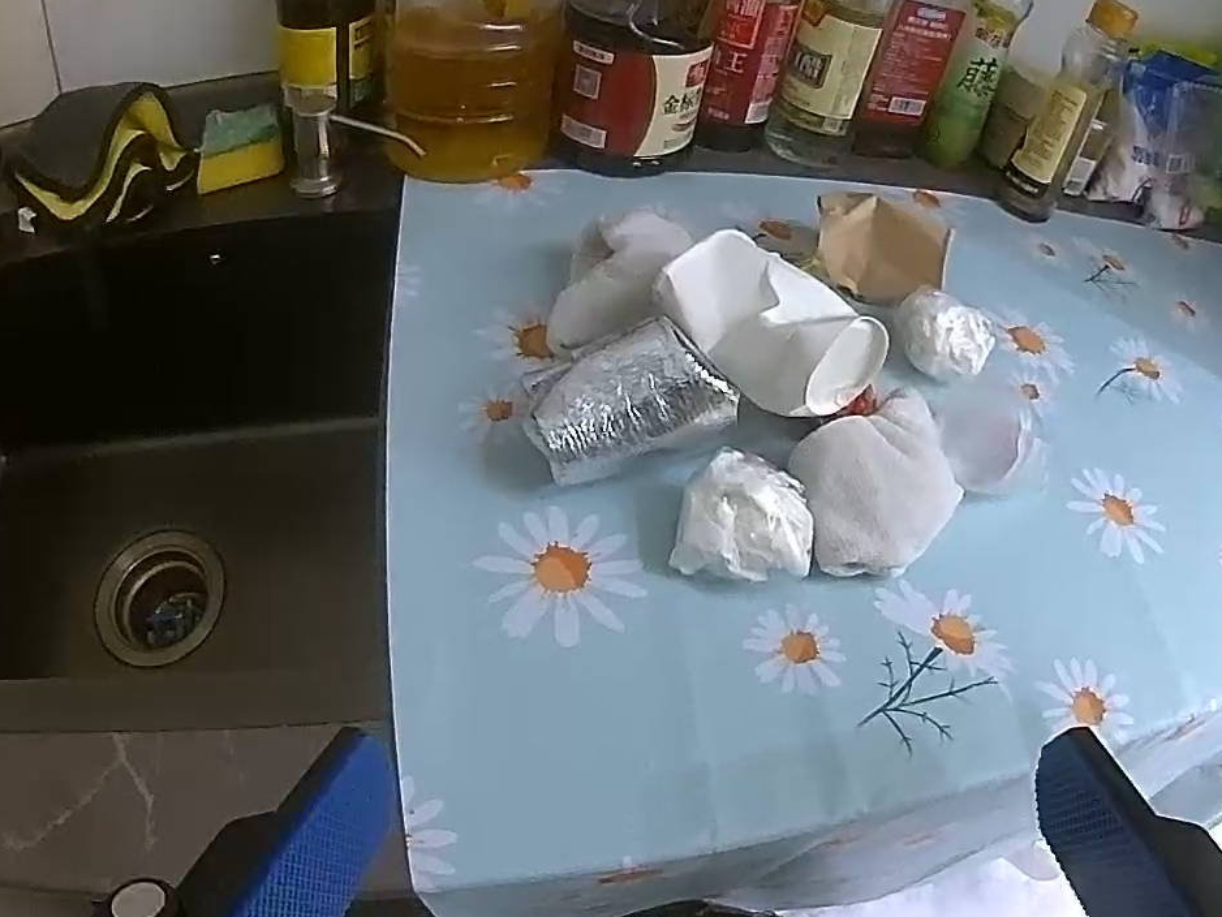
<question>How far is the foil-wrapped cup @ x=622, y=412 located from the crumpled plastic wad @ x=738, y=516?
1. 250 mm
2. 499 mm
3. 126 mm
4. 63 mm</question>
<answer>4.</answer>
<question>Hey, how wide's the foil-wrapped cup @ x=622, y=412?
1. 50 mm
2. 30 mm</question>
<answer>1.</answer>
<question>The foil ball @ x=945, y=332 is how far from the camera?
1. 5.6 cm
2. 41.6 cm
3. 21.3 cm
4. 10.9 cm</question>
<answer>2.</answer>
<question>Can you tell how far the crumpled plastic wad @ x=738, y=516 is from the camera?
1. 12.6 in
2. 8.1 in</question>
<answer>1.</answer>
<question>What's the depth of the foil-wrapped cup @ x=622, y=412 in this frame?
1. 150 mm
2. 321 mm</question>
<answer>2.</answer>
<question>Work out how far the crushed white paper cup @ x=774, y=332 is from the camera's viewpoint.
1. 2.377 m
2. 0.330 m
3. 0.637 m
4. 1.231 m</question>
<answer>2.</answer>
